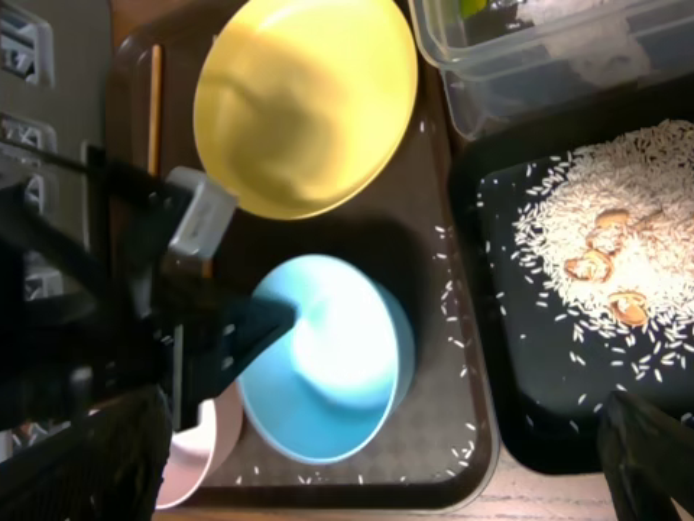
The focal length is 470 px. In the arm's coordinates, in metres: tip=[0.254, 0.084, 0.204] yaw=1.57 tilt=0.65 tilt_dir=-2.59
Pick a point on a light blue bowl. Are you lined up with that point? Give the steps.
Light blue bowl: pixel (323, 388)
Going straight down, the gripper lands at: (506, 350)
Gap right in the picture ~ -0.118 m
Gap up in the picture ~ -0.028 m
Picture right, in the arm's axes = (cos(yaw), sin(yaw)) = (cos(1.57), sin(1.57)) = (0.001, 1.000)
Picture up, in the arm's axes = (-sin(yaw), cos(yaw)) = (-1.000, 0.001)
Move = gap right * picture right + gap up * picture up = -0.118 * (0.001, 1.000) + (-0.028) * (-1.000, 0.001) = (0.028, -0.118) m
Target = tip + move = (0.254, 0.084) + (0.028, -0.118) = (0.282, -0.034) m
Distance to move = sqrt(0.028**2 + (-0.118)**2) = 0.121 m
Lined up (within 0.02 m)? 0.121 >= 0.02, so no
